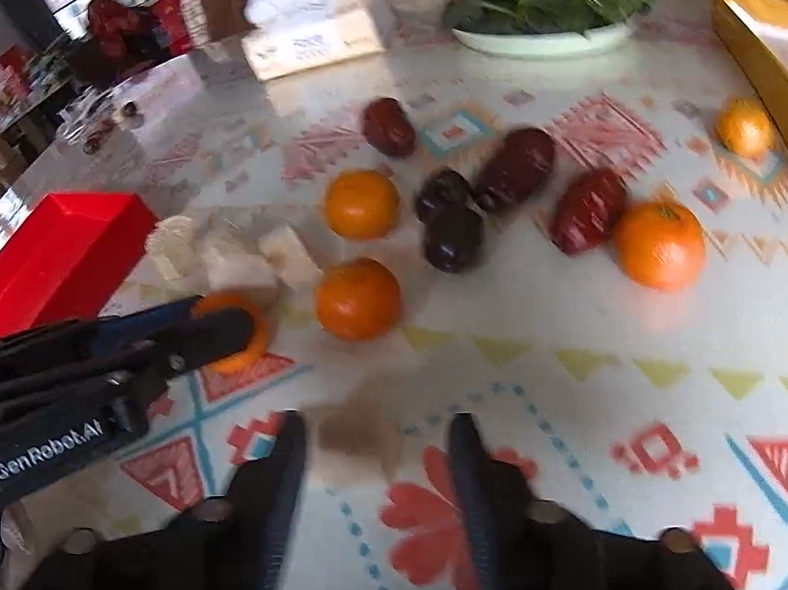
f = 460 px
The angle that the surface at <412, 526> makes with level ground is 0°.
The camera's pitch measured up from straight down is 42°.
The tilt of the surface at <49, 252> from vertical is 89°.
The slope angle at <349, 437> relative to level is 0°.
